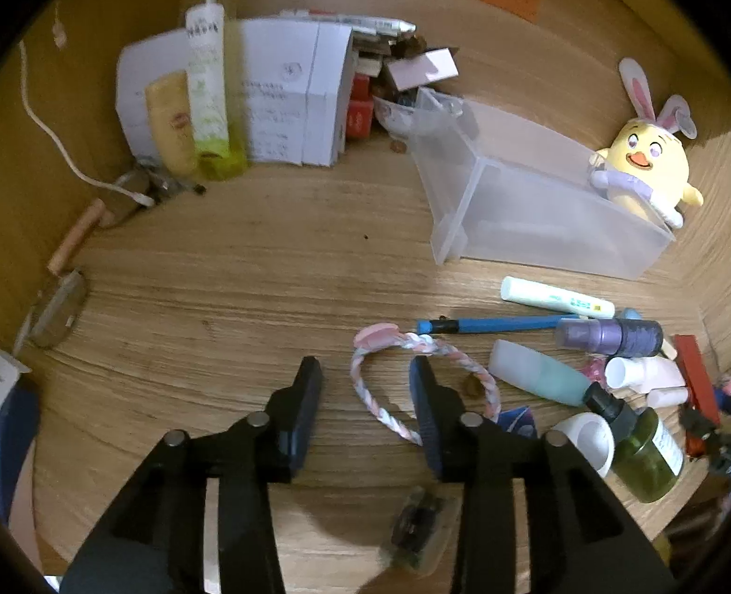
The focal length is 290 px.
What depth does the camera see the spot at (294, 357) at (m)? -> 0.135 m from the camera.
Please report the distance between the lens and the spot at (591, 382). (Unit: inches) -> Depth: 5.0 in.
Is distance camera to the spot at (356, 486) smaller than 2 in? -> No.
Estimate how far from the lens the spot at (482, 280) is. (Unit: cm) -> I'd estimate 18.1 cm.
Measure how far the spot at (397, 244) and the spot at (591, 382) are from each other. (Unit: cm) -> About 15.5 cm apart.
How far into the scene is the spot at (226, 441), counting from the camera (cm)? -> It's 6.5 cm away.
